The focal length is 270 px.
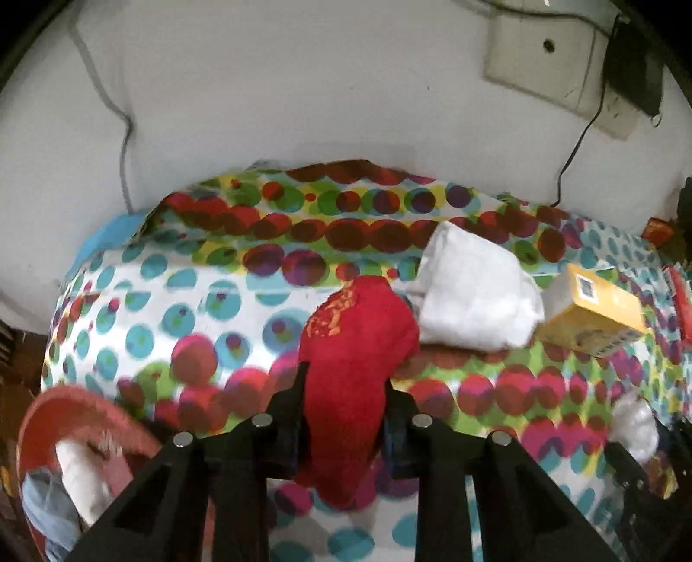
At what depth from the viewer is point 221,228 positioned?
0.20 meters

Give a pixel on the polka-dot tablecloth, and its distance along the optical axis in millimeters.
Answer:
(181, 311), 154 millimeters

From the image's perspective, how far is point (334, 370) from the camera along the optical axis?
0.308 ft

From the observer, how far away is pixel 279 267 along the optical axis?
0.18 meters

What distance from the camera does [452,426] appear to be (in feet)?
0.41

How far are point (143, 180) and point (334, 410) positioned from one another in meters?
0.23

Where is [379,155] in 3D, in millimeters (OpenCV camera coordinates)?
(28, -104, 173)

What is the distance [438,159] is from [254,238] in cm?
15.3

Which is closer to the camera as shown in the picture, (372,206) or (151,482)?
(151,482)

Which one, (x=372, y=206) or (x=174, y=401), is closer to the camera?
(x=174, y=401)

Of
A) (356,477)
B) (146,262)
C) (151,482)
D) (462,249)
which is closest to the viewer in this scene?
(151,482)

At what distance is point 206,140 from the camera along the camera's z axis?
0.15 meters

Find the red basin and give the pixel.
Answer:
(86, 415)

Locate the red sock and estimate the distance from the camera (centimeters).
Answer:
(359, 346), 9.9 centimeters

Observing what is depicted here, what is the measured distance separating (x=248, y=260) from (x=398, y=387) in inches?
5.05

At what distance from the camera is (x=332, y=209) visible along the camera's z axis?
0.658 feet

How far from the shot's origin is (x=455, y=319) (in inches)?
4.63

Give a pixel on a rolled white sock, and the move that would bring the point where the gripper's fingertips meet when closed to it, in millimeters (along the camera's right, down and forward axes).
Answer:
(472, 294), offset (62, -36, -15)

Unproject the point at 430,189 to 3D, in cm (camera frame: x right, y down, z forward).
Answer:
(6.9, -8.5, 18.7)

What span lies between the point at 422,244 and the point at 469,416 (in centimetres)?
12.0

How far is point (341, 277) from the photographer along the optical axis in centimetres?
17.3
